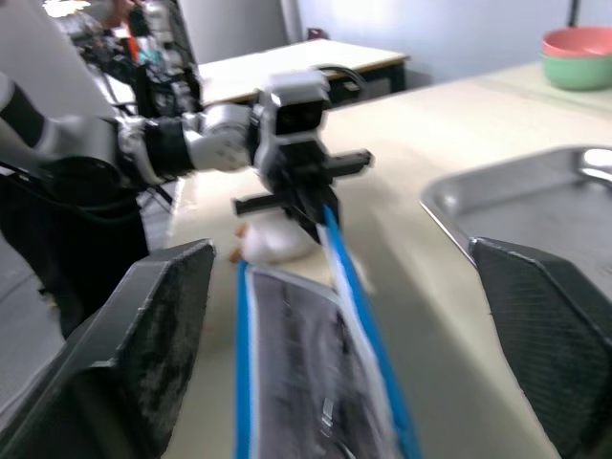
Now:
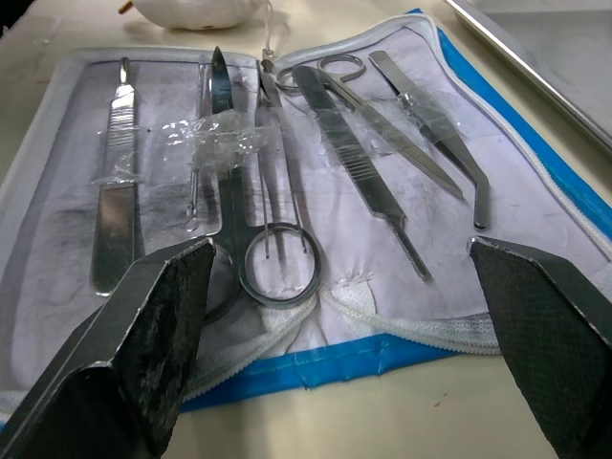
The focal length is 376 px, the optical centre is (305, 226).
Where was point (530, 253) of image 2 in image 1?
on the gripper
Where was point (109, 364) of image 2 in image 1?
on the gripper
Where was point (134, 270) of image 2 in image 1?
on the gripper
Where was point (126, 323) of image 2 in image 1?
on the gripper
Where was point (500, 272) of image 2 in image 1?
on the gripper
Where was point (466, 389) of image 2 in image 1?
out of view
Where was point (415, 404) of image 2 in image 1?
out of view
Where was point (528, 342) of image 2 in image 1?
on the gripper
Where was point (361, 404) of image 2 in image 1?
out of view
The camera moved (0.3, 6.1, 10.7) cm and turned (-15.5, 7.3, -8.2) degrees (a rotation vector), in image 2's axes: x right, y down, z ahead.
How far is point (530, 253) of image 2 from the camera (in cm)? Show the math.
Match in image 1: it moves with the camera, so can't triangulate
Depth ≈ 8.2 cm
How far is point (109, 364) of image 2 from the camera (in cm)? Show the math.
Match in image 1: it moves with the camera, so can't triangulate
Depth ≈ 5.4 cm
